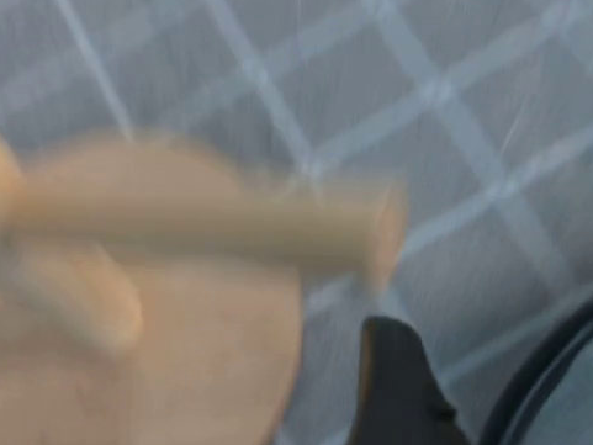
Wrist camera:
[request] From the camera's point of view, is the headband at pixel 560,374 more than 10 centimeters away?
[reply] yes
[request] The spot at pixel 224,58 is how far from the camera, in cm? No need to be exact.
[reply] Somewhere near 26 centimeters.
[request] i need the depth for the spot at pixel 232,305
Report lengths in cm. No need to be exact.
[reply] I'd say 22 centimeters.
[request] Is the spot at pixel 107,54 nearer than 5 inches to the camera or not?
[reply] no
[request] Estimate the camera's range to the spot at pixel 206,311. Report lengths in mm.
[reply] The camera is 216 millimeters from the spot at pixel 206,311.
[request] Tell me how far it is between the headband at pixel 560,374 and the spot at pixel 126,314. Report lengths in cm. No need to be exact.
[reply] Somewhere around 12 centimeters.
